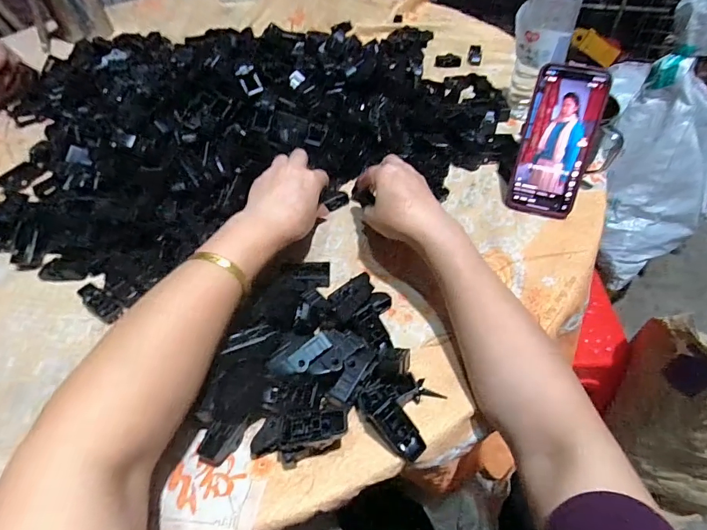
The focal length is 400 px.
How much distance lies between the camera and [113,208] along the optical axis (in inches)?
18.17

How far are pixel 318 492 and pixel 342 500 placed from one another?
20 mm

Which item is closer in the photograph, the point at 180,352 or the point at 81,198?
the point at 180,352

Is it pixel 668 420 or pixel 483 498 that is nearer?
pixel 483 498

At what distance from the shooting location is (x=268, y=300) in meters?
0.380

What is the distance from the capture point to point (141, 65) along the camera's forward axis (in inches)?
20.85

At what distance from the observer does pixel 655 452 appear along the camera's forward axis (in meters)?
0.664

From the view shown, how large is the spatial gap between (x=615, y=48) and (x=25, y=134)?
198.0 cm

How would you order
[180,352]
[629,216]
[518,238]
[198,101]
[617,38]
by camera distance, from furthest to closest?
[617,38], [629,216], [198,101], [518,238], [180,352]

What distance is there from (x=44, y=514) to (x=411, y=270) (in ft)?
1.047

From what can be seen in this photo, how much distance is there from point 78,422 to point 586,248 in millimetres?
456

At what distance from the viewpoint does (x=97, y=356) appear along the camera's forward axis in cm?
26.8

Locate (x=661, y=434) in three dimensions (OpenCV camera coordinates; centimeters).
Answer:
(51.6, 28.3, 61.8)

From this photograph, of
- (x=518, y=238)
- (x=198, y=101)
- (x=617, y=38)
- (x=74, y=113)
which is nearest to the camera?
(x=518, y=238)

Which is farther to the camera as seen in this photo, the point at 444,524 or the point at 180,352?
the point at 444,524

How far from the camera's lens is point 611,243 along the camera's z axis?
2.769 ft

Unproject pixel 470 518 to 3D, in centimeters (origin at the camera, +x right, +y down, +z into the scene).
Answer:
(14.5, 31.1, 47.9)

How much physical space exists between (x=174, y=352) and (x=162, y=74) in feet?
1.254

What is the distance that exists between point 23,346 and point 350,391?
31.4 cm

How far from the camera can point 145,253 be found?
44.5 centimetres

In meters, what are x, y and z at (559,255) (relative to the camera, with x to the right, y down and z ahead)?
(0.225, -0.010, 0.414)

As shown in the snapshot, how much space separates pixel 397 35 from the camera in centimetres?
73.7

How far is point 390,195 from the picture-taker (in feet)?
1.194
